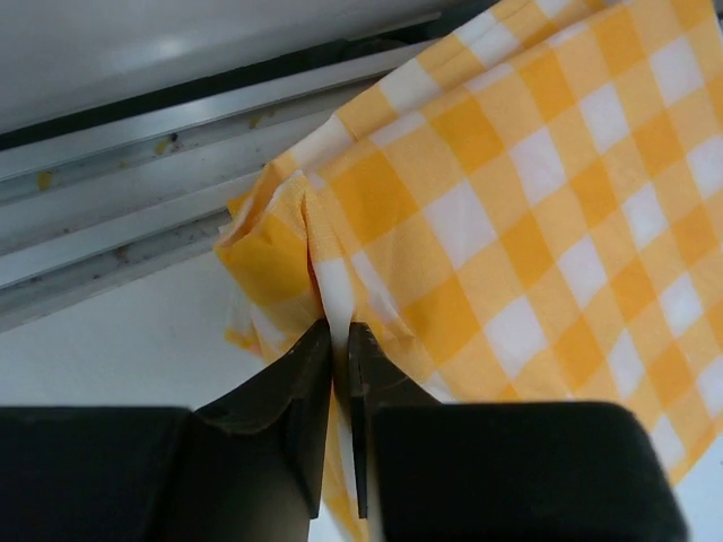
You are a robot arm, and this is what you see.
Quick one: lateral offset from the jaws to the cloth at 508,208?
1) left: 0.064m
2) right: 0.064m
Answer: 2
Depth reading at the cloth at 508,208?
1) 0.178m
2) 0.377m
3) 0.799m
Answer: 1
